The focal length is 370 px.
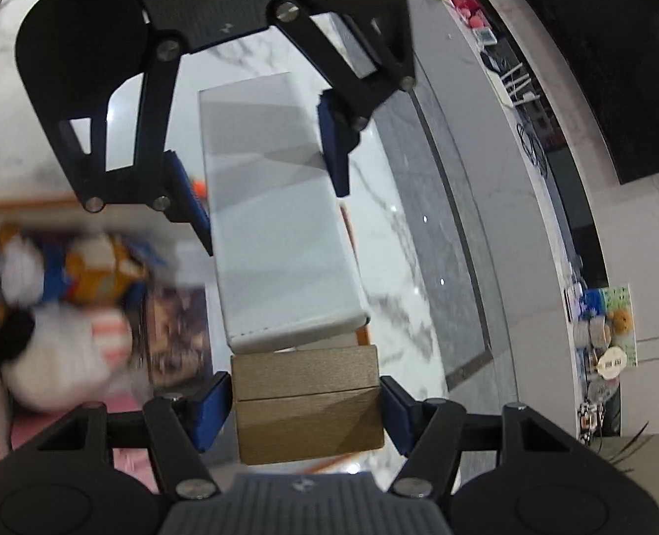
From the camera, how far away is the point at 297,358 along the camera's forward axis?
12.0 centimetres

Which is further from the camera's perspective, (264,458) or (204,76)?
(204,76)

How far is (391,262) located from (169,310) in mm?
312

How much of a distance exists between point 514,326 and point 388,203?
119.7 centimetres

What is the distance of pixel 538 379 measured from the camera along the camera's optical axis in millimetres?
1280

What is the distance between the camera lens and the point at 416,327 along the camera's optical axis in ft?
1.633

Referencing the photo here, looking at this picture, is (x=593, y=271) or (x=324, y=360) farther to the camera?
(x=593, y=271)

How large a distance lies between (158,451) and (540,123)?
1958 mm

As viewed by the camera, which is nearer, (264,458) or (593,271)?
(264,458)

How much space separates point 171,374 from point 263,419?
19.6 centimetres

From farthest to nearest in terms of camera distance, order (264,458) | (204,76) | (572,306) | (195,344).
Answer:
(572,306) > (204,76) > (195,344) > (264,458)

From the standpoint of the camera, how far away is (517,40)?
1557 mm

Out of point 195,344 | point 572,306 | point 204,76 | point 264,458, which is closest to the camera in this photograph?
point 264,458

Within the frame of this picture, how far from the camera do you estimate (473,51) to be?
149.9 cm

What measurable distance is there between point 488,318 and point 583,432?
0.642m

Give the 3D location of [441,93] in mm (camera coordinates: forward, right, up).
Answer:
(1710, 588, 919)

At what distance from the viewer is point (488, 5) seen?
5.038 ft

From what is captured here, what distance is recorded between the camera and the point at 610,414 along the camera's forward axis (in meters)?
1.139

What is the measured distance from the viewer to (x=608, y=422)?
1.145 m

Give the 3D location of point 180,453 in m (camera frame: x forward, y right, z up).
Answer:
(0.062, -0.030, -0.037)

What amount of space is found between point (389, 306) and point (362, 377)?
364mm

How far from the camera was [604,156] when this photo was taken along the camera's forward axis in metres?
1.319

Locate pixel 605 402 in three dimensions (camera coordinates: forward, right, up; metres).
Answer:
(1.163, 1.193, -0.542)
